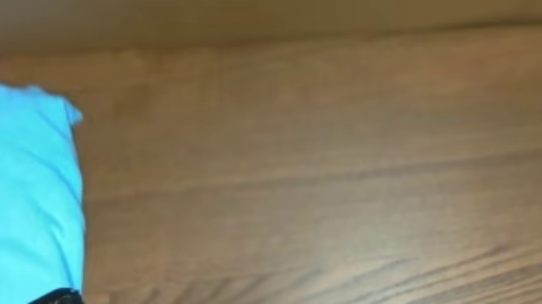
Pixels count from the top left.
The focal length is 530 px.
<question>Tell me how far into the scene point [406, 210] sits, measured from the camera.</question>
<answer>511 millimeters</answer>
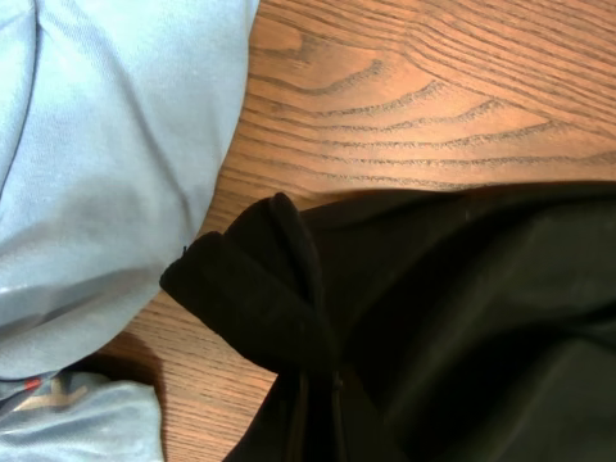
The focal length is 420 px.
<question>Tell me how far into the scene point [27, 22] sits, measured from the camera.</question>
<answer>177 millimeters</answer>
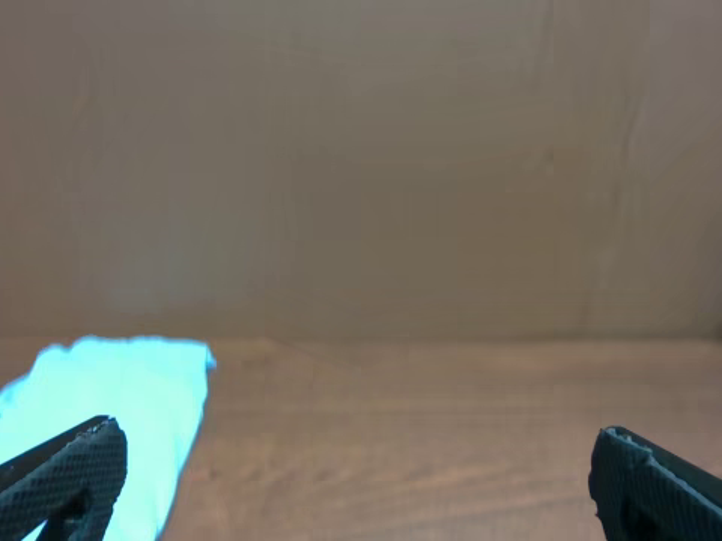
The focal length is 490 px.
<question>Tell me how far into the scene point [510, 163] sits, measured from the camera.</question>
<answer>579 millimeters</answer>
